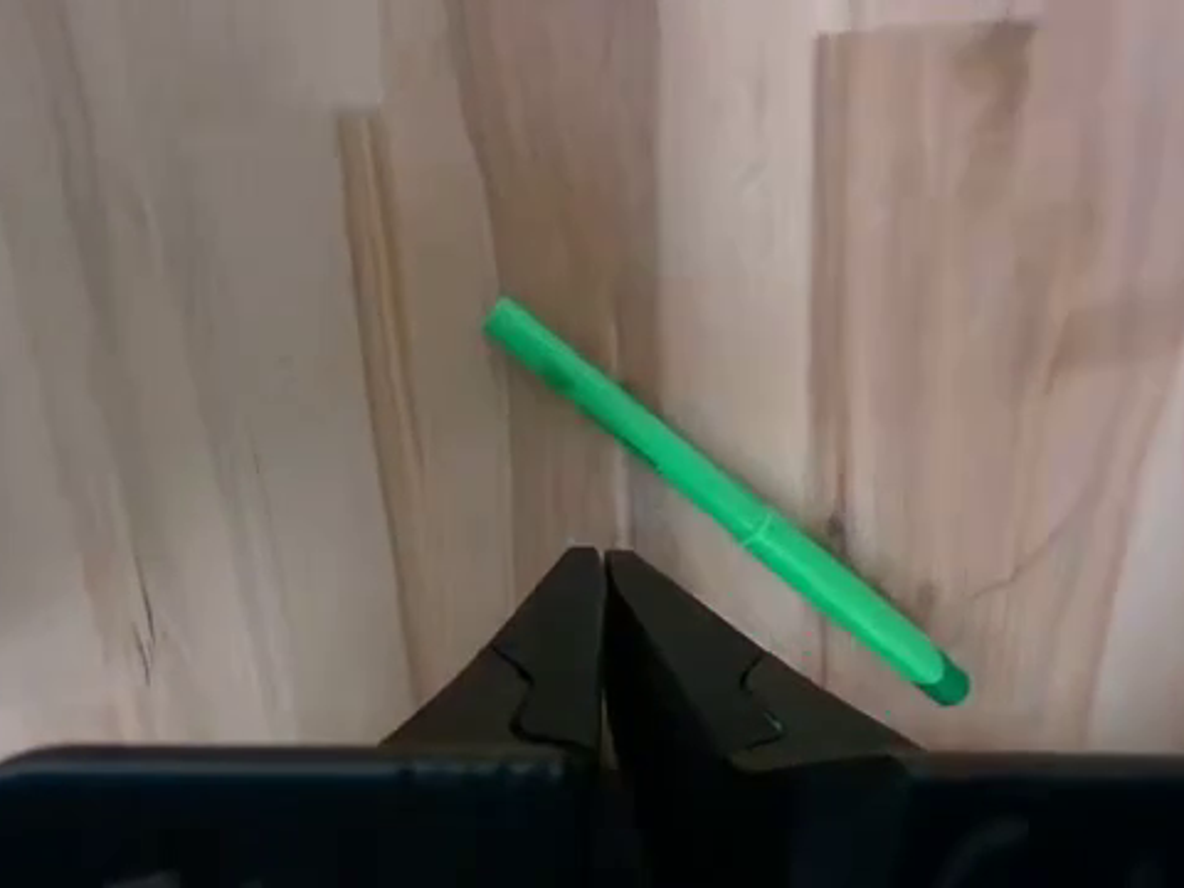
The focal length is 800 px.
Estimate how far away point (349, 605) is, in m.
0.198
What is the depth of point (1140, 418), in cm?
18.1
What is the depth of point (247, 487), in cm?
19.1
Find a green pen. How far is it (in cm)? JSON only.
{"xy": [800, 563], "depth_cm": 18.1}
